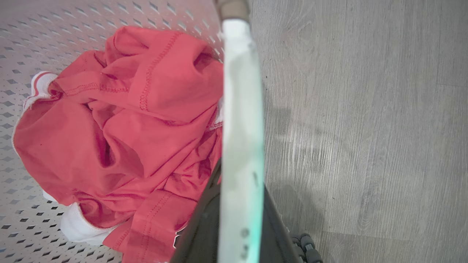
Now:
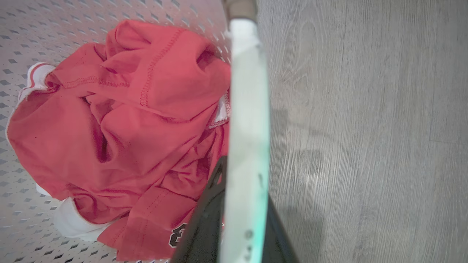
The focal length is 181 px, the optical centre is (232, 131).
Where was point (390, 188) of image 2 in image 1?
[397, 132]
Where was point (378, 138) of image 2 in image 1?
[385, 82]
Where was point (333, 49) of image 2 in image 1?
out of view
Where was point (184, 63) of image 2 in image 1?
moved
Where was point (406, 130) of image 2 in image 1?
[412, 74]
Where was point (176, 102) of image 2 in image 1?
moved
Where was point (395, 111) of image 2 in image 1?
[400, 55]
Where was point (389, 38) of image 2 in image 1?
out of view
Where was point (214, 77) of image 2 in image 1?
moved
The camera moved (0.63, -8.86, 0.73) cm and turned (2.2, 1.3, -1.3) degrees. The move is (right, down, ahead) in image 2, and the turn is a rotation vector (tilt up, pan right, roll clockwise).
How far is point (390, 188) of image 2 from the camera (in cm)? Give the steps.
Match in image 1: (397, 132)
Lens distortion: too large to triangulate
Depth ≈ 33.5 cm
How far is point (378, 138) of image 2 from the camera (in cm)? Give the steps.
Match in image 1: (385, 82)
Lens distortion: too large to triangulate
Depth ≈ 34.0 cm
